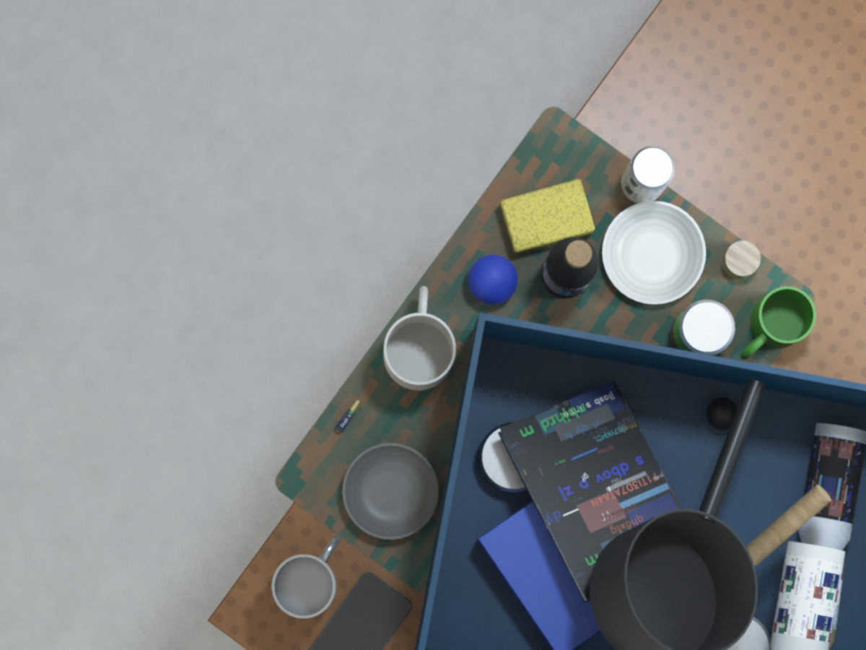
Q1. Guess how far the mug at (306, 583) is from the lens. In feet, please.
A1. 11.2 ft.

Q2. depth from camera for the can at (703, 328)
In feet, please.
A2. 10.9 ft.

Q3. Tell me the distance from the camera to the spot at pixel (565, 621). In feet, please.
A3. 11.0 ft.

